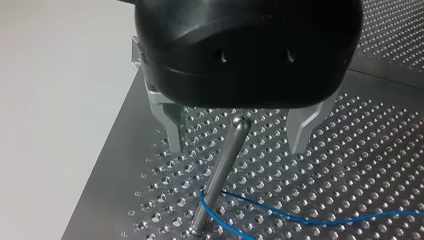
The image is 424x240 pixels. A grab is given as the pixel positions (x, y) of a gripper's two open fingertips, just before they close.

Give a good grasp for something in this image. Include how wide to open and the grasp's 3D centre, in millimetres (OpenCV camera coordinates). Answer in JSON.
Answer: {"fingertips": [[203, 155], [254, 164]], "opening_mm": 33, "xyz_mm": [9, 19, 189]}

